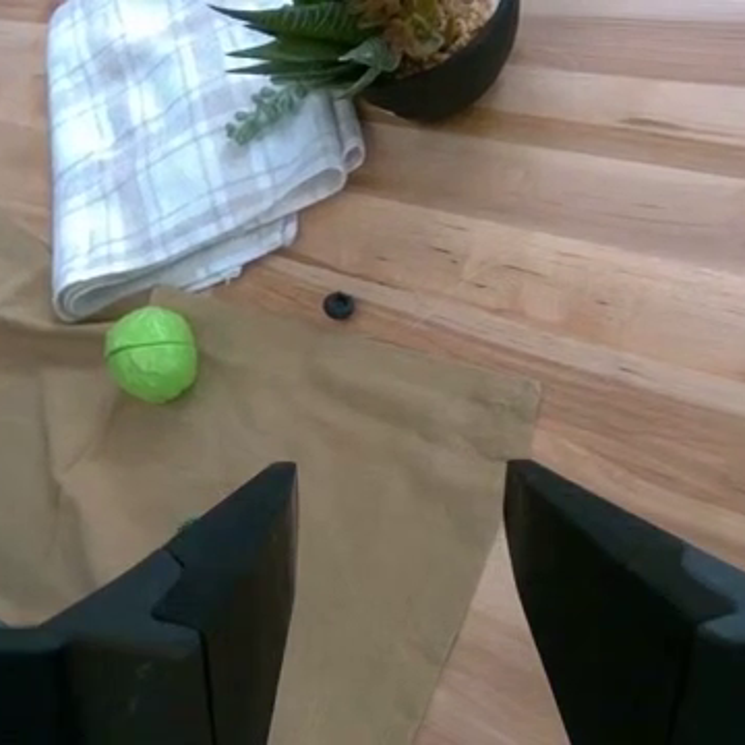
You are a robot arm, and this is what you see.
With x increasing rightward in the image, would sorting the list [the tiny dark ball at x=340, y=303, the light green ball at x=152, y=354] by ascending x leave it unchanged?
(A) no
(B) yes
=> A
If the light green ball at x=152, y=354 were pushed to the left in the image, would it end up nearer the photo's centre?
(A) no
(B) yes
=> A
